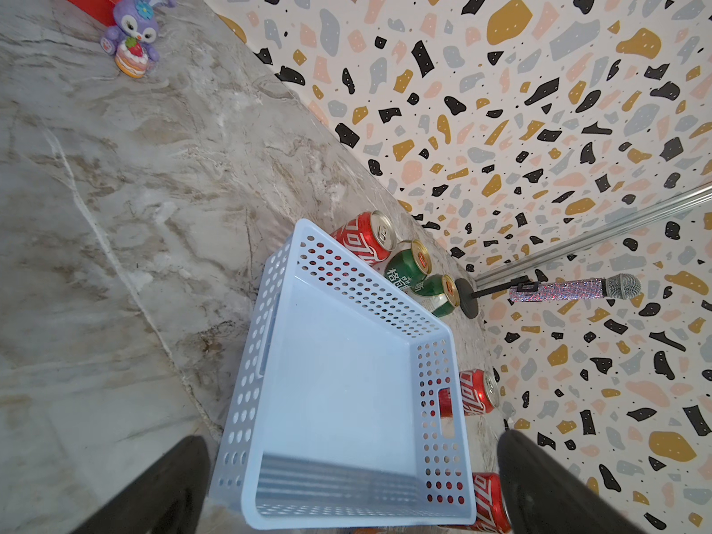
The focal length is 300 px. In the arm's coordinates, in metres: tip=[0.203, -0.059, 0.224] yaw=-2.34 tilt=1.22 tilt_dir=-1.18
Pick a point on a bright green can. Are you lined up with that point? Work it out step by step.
Bright green can: at (409, 268)
Going straight down, the gripper lands at: (137, 467)
Error right in the picture ≈ 0.228 m
Error up in the picture ≈ 0.225 m
Picture right, in the arm's axes = (cos(yaw), sin(yaw)) = (cos(-2.34), sin(-2.34)) = (-0.696, -0.718)
Picture up, in the arm's axes = (-sin(yaw), cos(yaw)) = (0.718, -0.696)
Move = error right * picture right + error up * picture up = 0.228 * (-0.696, -0.718) + 0.225 * (0.718, -0.696) = (0.003, -0.320) m
New position = tip + move = (0.203, -0.059) + (0.003, -0.320) = (0.206, -0.379) m
Length of the move = sqrt(0.003^2 + (-0.320)^2) = 0.320 m
Lined up (within 0.02 m)? 0.320 >= 0.02, so no
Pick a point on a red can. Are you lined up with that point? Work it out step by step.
Red can: at (367, 236)
Going straight down, the gripper lands at: (137, 467)
Error right in the picture ≈ 0.136 m
Error up in the picture ≈ 0.221 m
Picture right, in the arm's axes = (cos(yaw), sin(yaw)) = (cos(-2.34), sin(-2.34)) = (-0.696, -0.718)
Picture up, in the arm's axes = (-sin(yaw), cos(yaw)) = (0.718, -0.696)
Move = error right * picture right + error up * picture up = 0.136 * (-0.696, -0.718) + 0.221 * (0.718, -0.696) = (0.064, -0.251) m
New position = tip + move = (0.203, -0.059) + (0.064, -0.251) = (0.267, -0.310) m
Length of the move = sqrt(0.064^2 + (-0.251)^2) = 0.259 m
Lined up (within 0.02 m)? 0.259 >= 0.02, so no
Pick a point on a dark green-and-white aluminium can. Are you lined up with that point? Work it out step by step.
Dark green-and-white aluminium can: at (435, 293)
Going straight down, the gripper lands at: (137, 467)
Error right in the picture ≈ 0.300 m
Error up in the picture ≈ 0.216 m
Picture right, in the arm's axes = (cos(yaw), sin(yaw)) = (cos(-2.34), sin(-2.34)) = (-0.696, -0.718)
Picture up, in the arm's axes = (-sin(yaw), cos(yaw)) = (0.718, -0.696)
Move = error right * picture right + error up * picture up = 0.300 * (-0.696, -0.718) + 0.216 * (0.718, -0.696) = (-0.054, -0.366) m
New position = tip + move = (0.203, -0.059) + (-0.054, -0.366) = (0.149, -0.425) m
Length of the move = sqrt((-0.054)^2 + (-0.366)^2) = 0.370 m
Lined up (within 0.02 m)? 0.370 >= 0.02, so no
